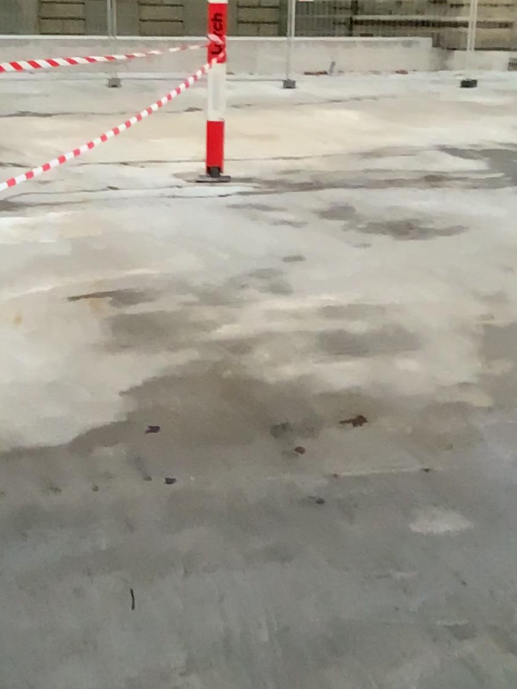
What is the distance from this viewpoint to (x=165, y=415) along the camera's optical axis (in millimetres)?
3549

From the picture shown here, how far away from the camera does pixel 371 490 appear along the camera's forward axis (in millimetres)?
3013

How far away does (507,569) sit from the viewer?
2.58 metres

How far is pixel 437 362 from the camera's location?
4.09m

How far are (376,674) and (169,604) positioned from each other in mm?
573

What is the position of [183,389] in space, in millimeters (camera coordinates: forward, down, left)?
(3782, 183, 307)

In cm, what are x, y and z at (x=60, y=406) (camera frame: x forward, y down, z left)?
(362, 24, 78)

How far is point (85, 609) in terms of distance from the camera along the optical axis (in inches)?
95.3

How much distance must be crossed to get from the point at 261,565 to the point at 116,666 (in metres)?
0.55

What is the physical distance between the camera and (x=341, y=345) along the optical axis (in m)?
4.27

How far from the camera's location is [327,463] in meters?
3.19

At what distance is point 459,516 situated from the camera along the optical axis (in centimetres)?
285

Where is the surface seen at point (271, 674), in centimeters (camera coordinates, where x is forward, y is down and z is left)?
(218, 77, -3)

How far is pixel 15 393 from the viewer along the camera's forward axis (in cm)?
374
